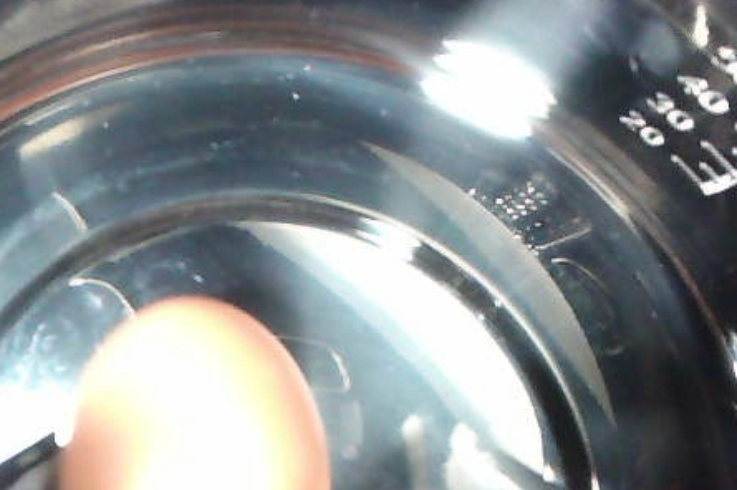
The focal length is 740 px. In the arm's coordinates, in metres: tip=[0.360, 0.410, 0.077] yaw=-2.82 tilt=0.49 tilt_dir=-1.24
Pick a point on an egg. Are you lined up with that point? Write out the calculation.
Egg: pixel (194, 480)
Spot straight below the gripper: (259, 448)
Gap right in the image ≈ -0.009 m
Gap up in the image ≈ -0.001 m
Image right, in the arm's axes = (cos(yaw), sin(yaw)) = (cos(-2.82), sin(-2.82)) = (-0.949, -0.316)
Image up, in the arm's axes = (-sin(yaw), cos(yaw)) = (0.316, -0.949)
Move = gap right × image right + gap up × image up = -0.009 × (-0.949, -0.316) + (-0.001) × (0.316, -0.949) = (0.008, 0.004) m
Target = tip + move = (0.360, 0.410) + (0.008, 0.004) = (0.368, 0.414) m
Length of the move = √(0.008² + 0.004²) = 0.009 m
Lined up (within 0.02 m)? 0.009 < 0.02, so yes
